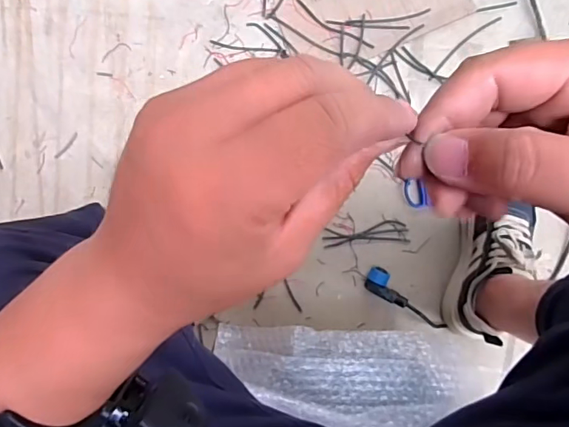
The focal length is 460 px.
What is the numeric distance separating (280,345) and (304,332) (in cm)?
3.3

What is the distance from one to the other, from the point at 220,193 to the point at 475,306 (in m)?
0.630

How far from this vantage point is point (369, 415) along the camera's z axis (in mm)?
523

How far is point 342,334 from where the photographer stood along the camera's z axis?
0.580 meters

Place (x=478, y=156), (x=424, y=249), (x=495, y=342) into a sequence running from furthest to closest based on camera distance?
(x=424, y=249), (x=495, y=342), (x=478, y=156)

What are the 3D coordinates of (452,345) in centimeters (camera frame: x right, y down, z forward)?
(23.0, 18.0, 65.0)

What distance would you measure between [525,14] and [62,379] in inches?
32.57

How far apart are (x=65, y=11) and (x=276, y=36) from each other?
1.125 feet

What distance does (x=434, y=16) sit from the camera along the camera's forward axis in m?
0.734

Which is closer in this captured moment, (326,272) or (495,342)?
(495,342)

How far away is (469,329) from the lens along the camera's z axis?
702 mm

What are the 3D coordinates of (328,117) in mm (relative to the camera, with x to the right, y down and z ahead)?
(12, -27, 130)

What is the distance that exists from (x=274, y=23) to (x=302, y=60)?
0.651 metres

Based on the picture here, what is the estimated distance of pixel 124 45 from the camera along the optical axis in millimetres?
729

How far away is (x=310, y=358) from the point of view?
549 millimetres

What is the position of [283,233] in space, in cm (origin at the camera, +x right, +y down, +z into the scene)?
(0.0, 0.7, 15.4)

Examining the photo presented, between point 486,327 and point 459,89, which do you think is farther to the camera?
point 486,327

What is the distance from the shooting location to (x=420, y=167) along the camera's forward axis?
6.59 inches

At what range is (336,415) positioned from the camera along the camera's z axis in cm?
52.7

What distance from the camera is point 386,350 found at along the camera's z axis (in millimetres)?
572

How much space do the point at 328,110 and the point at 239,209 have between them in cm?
3.8

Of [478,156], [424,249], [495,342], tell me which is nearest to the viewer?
[478,156]
